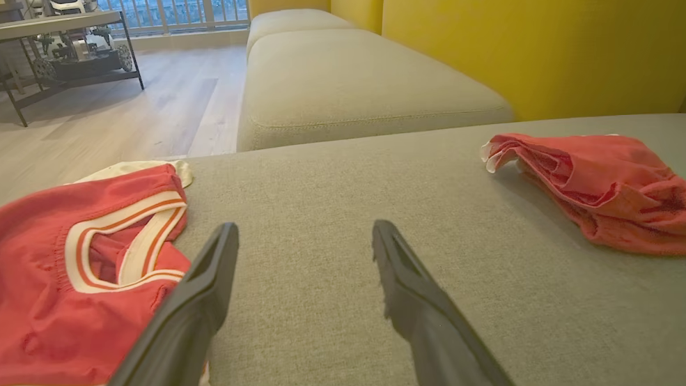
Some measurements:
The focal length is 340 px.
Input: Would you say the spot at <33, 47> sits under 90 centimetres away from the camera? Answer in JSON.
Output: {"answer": false}
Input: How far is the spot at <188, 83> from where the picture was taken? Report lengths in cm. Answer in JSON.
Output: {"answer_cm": 221.3}
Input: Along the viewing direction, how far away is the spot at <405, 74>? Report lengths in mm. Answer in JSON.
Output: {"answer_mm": 819}
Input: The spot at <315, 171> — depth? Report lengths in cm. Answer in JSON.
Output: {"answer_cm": 38.1}
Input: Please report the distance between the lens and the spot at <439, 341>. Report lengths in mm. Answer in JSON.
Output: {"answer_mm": 69}
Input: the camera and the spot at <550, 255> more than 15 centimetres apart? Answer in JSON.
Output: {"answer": true}
